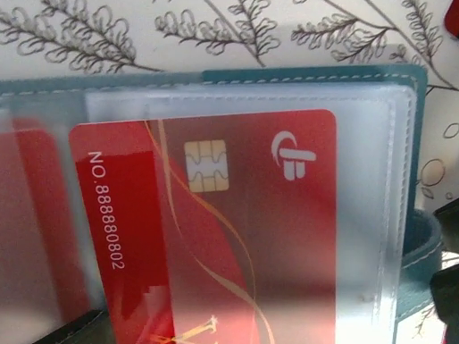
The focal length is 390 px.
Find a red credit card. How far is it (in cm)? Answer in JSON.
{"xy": [207, 188], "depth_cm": 8.2}
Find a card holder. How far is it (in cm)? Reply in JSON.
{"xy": [315, 130], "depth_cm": 8.3}
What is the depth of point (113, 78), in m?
0.08
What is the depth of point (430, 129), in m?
0.11
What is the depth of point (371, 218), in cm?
9.3
